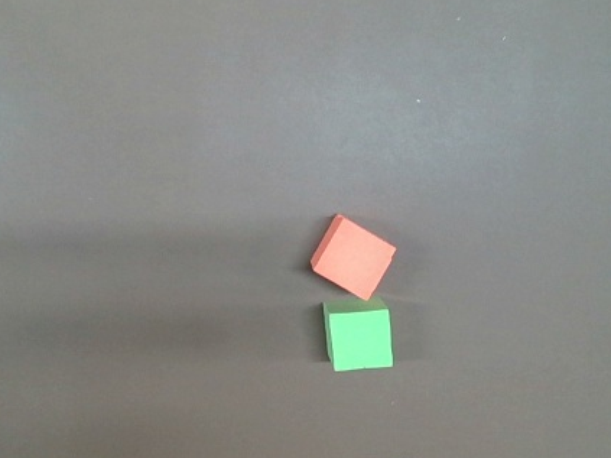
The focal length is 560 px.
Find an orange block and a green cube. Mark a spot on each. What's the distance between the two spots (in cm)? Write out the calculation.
Orange block: pixel (353, 257), depth ≈ 53.5 cm
Green cube: pixel (358, 337), depth ≈ 54.8 cm
Offset across the image ≈ 7.8 cm
Depth offset = 54.8 - 53.5 = 1.3 cm
Distance = sqrt(offset across the image^2 + depth offset^2) = sqrt(7.8^2 + 1.3^2) = 7.9 cm
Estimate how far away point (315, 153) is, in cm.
57.8
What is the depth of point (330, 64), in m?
0.563
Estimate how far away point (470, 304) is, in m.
0.598
